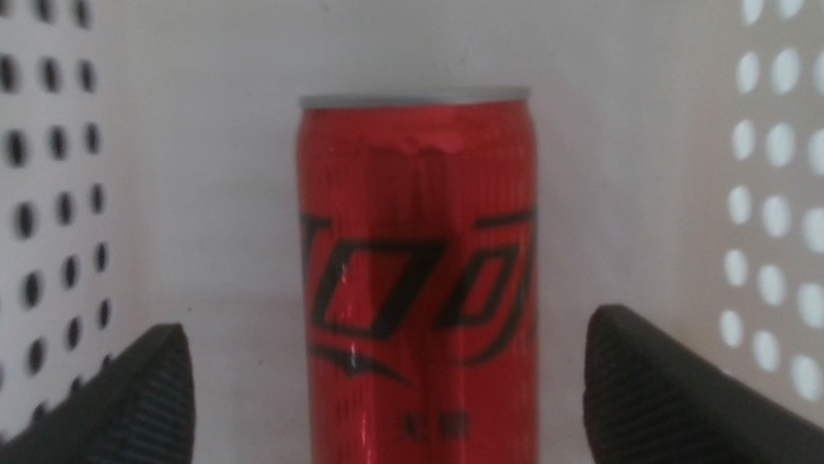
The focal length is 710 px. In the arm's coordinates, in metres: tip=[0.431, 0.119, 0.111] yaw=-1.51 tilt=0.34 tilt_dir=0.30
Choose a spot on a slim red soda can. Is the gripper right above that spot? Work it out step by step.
Slim red soda can: pixel (417, 283)
Spot straight below the gripper: (408, 317)
Error right in the image ≈ 0.002 m
Error up in the image ≈ 0.007 m
Image right, in the arm's axes = (cos(yaw), sin(yaw)) = (cos(-1.51), sin(-1.51)) = (0.061, -0.998)
Image up, in the arm's axes = (-sin(yaw), cos(yaw)) = (0.998, 0.061)
Move = error right × image right + error up × image up = 0.002 × (0.061, -0.998) + 0.007 × (0.998, 0.061) = (0.007, -0.002) m
Target = tip + move = (0.431, 0.119) + (0.007, -0.002) = (0.438, 0.117) m
Distance to move = √(0.007² + (-0.002)²) = 0.007 m
Lined up (within 0.02 m)? 0.007 < 0.02, so yes
